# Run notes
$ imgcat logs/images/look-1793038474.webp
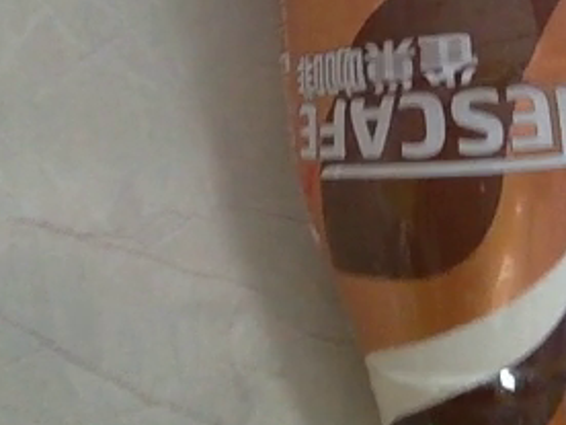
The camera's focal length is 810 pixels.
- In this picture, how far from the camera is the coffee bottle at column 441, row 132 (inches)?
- Approx. 4.7 inches
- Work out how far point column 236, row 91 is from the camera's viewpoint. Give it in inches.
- Approx. 6.5 inches
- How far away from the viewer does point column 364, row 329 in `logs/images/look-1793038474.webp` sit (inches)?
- Approx. 5.4 inches
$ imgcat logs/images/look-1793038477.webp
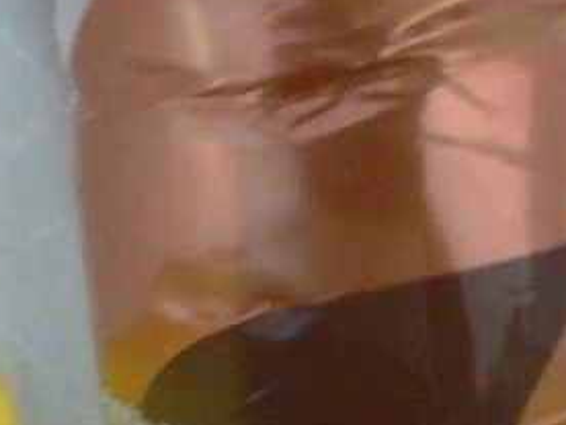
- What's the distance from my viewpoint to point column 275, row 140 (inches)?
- Approx. 2.5 inches
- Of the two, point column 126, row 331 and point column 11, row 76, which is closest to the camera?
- Point column 126, row 331
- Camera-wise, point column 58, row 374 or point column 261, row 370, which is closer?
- Point column 261, row 370
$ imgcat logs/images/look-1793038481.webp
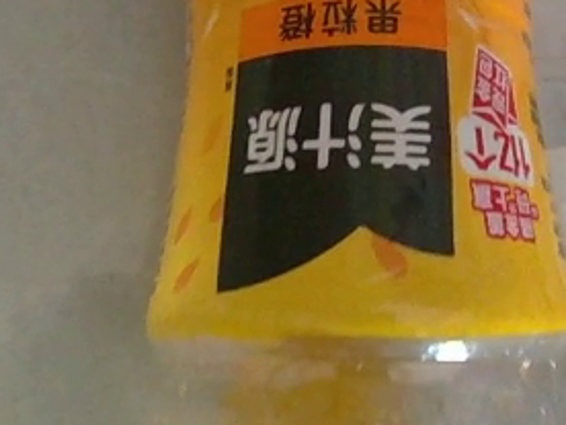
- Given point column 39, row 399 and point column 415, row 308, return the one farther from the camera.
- Point column 39, row 399
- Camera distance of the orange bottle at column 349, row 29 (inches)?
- Approx. 4.0 inches
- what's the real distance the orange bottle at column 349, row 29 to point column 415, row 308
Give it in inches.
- Approx. 1.4 inches
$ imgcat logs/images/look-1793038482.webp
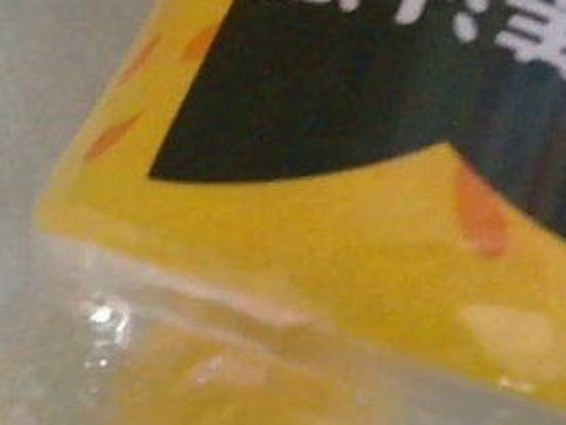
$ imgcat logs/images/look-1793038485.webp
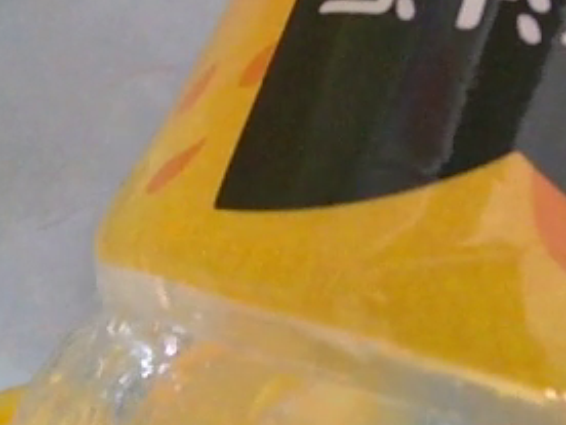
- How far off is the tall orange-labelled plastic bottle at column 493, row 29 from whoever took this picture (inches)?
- Approx. 2.5 inches
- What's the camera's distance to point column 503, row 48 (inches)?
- Approx. 2.5 inches
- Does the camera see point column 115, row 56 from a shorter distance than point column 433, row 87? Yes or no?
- No
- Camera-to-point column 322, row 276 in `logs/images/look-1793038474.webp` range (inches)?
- Approx. 6.6 inches
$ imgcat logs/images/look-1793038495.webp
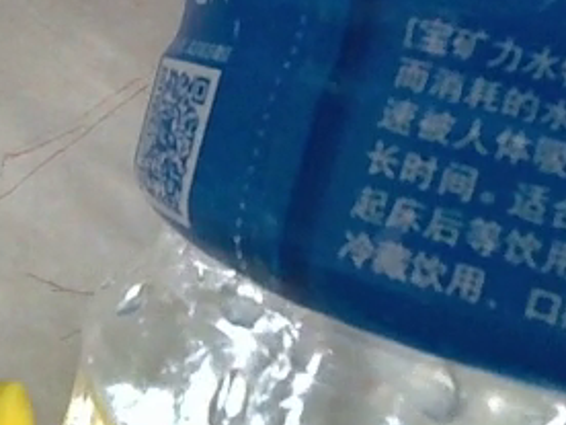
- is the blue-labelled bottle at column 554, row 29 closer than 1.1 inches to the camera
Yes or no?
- No
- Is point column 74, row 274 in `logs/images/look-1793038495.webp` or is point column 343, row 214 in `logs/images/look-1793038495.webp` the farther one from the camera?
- Point column 74, row 274 in `logs/images/look-1793038495.webp`
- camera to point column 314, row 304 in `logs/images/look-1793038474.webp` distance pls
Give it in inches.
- Approx. 6.5 inches
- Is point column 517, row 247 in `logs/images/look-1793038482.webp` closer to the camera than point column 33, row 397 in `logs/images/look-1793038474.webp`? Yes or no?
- Yes
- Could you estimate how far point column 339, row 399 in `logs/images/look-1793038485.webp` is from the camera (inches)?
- Approx. 2.5 inches
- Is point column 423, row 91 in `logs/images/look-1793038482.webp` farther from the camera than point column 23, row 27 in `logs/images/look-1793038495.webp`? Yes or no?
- No
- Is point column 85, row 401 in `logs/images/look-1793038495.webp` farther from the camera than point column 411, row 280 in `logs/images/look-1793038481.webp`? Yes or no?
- Yes
